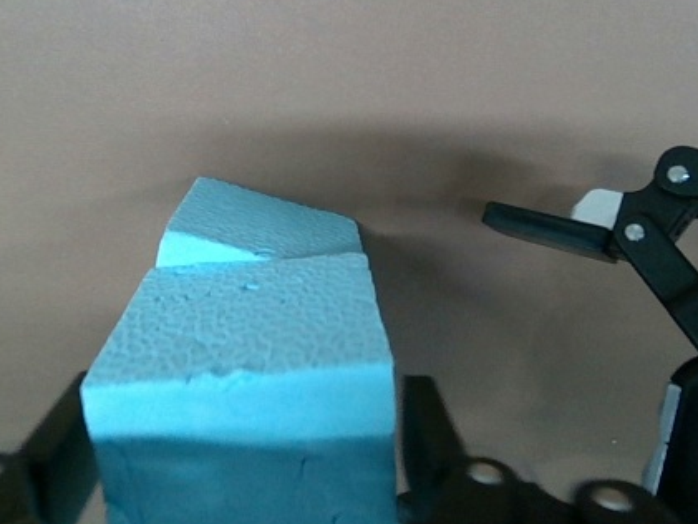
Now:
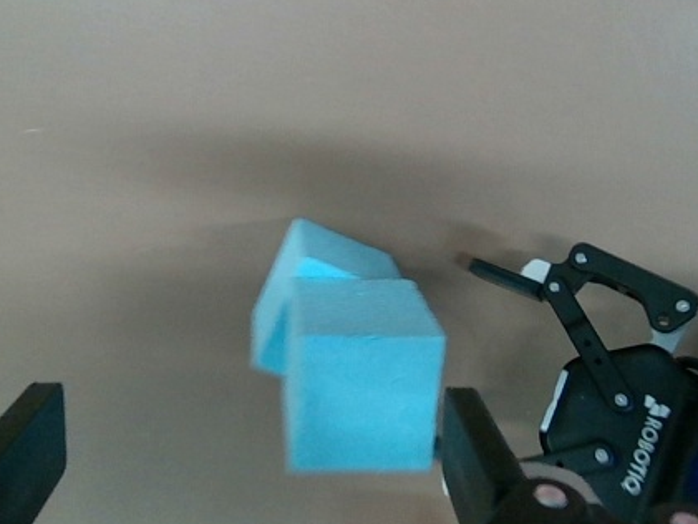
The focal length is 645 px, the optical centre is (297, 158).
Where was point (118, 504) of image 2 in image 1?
out of view
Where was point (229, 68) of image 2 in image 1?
out of view
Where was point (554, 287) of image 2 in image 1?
[635, 233]
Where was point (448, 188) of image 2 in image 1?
[436, 98]
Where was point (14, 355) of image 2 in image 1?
out of view
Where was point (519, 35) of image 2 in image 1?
out of view
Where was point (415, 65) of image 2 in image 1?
out of view
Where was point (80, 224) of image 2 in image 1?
out of view
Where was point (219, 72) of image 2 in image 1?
out of view
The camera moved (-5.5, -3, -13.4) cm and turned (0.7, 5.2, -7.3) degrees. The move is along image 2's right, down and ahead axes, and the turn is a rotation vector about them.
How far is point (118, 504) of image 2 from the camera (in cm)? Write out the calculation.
In image 1: out of view, so can't triangulate
Estimated depth ~ 39.2 cm
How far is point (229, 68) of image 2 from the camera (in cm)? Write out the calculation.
In image 1: out of view, so can't triangulate
Estimated depth ~ 33.7 cm
